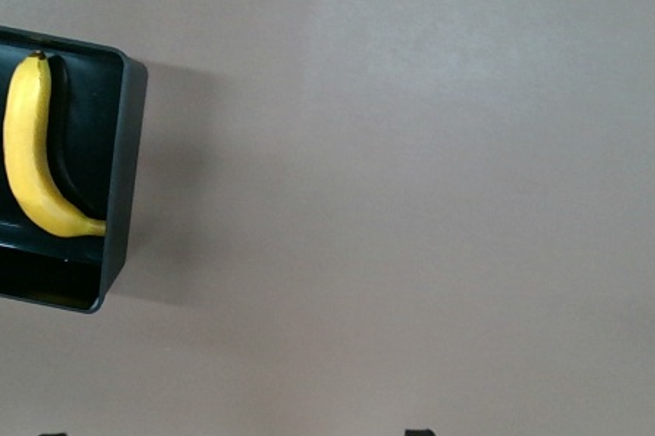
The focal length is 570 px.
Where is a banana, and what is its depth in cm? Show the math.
Pixel: (38, 195)
Edge pixels: (11, 75), (69, 237)
Size in pixels = √((69 - 11)² + (237 - 75)²) = 172 px
Actual size ≈ 16.6 cm
Distance = focal length · actual size / size in pixels = 570 · 16.6 / 172 = 55.0 cm
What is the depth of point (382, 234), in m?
0.59
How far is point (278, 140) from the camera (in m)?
0.58
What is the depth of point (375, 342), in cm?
62.6
